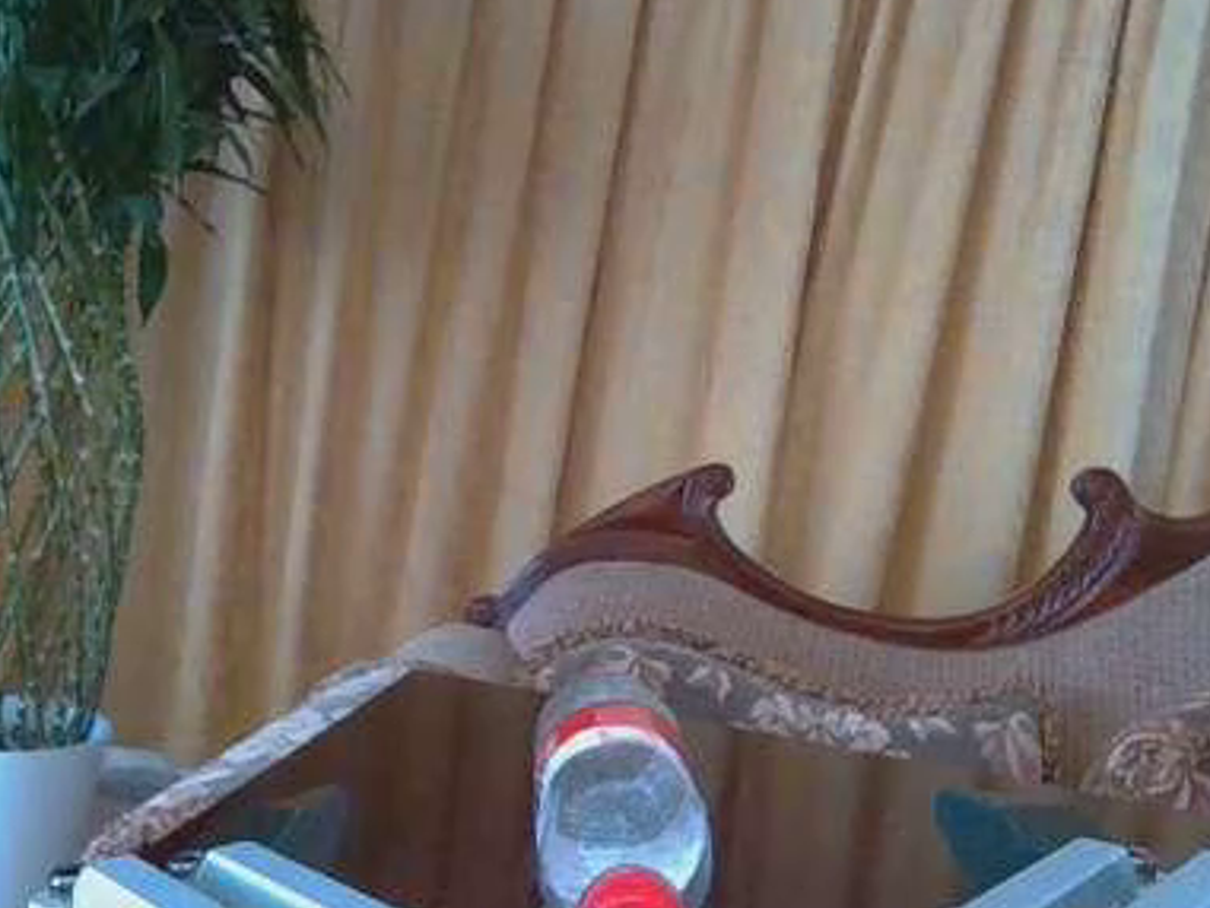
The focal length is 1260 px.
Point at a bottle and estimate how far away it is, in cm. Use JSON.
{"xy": [614, 785], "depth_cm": 44.7}
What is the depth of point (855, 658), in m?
1.775
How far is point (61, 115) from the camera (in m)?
1.773
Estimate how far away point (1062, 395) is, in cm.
229.1
